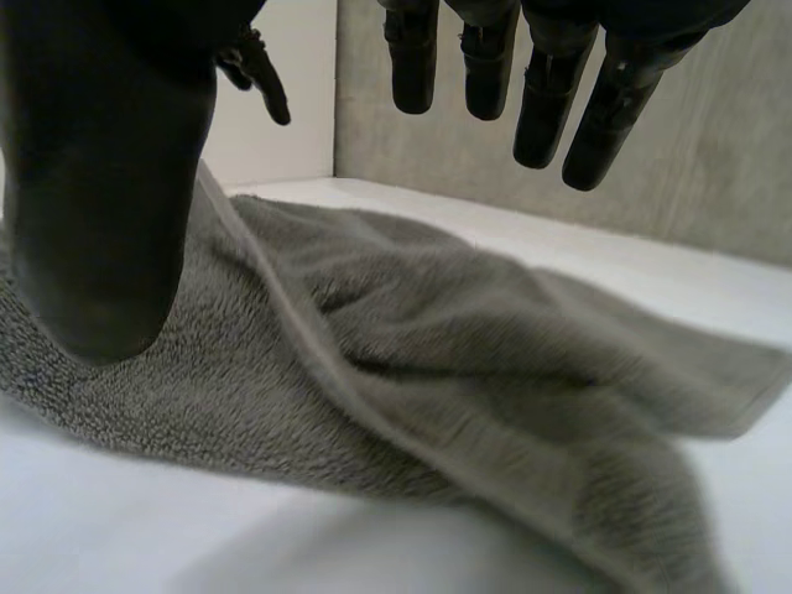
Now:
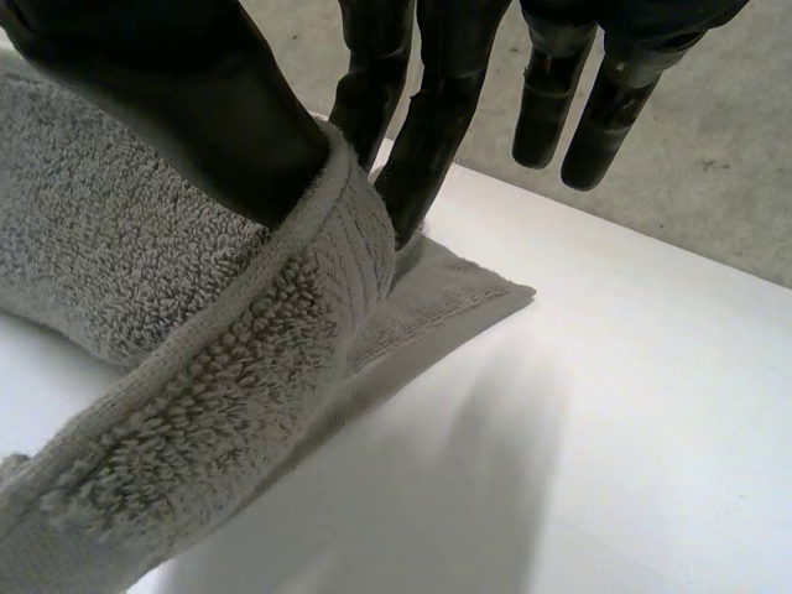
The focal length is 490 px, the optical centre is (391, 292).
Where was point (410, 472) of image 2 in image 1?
out of view
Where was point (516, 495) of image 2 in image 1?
out of view
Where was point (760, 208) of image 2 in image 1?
out of view
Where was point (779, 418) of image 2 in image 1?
out of view
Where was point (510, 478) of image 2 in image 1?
out of view
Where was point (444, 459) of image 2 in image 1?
out of view
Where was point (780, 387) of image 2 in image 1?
out of view
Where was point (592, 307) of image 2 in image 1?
out of view
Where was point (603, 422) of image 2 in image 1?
out of view
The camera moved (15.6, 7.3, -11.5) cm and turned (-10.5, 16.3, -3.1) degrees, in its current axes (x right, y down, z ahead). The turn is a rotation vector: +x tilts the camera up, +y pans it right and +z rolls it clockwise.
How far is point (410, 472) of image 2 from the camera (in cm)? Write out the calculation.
Match in image 1: out of view, so can't triangulate
Depth ≈ 25.4 cm
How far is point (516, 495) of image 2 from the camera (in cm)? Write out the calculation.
Match in image 1: out of view, so can't triangulate
Depth ≈ 25.5 cm
